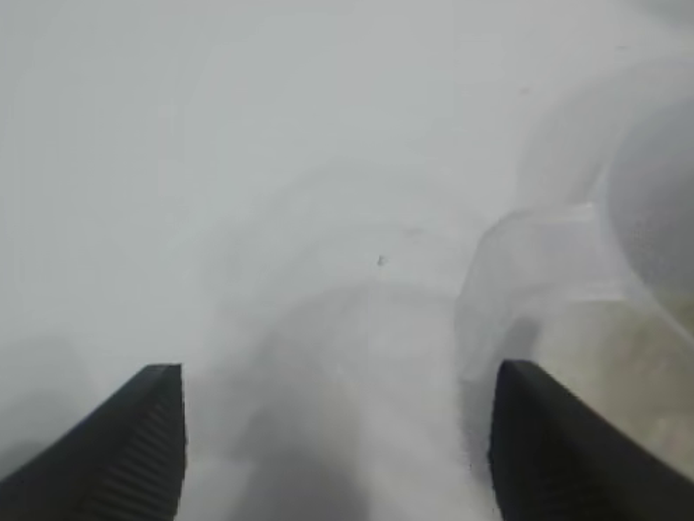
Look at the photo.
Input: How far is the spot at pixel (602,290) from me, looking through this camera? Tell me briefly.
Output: Relative to the camera, the spot at pixel (602,290) sits at a depth of 0.204 m.
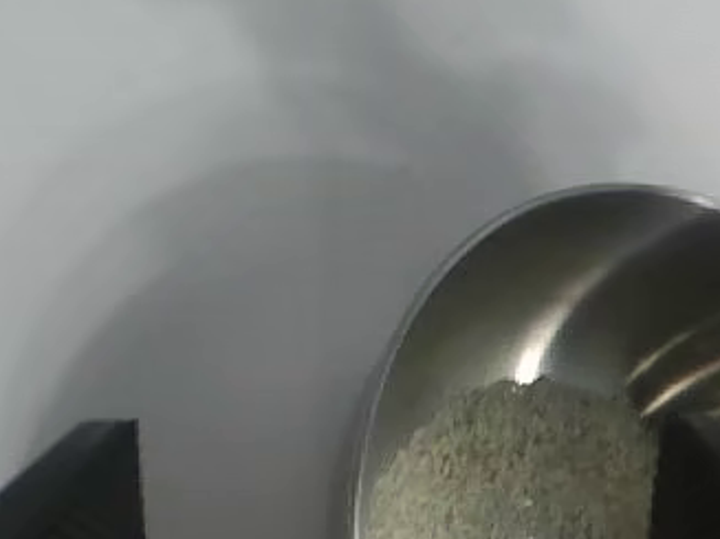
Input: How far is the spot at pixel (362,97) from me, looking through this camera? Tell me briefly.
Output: Relative to the camera, the spot at pixel (362,97) sits at a depth of 0.436 m.
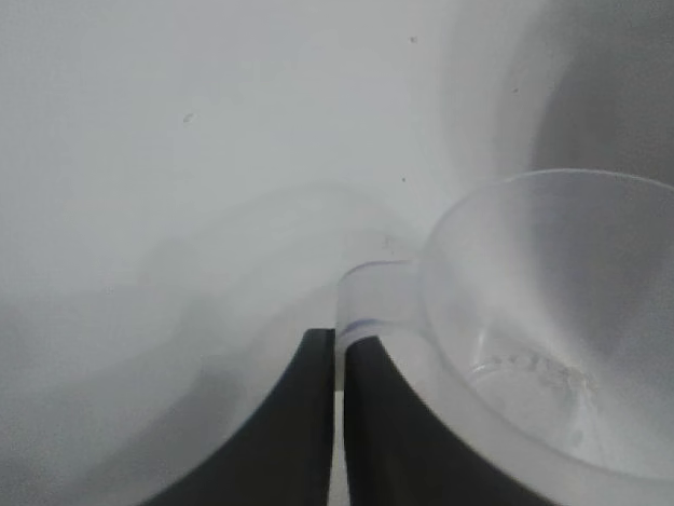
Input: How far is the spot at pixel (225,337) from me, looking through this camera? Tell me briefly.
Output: Relative to the camera, the spot at pixel (225,337) sits at a depth of 0.215 m.
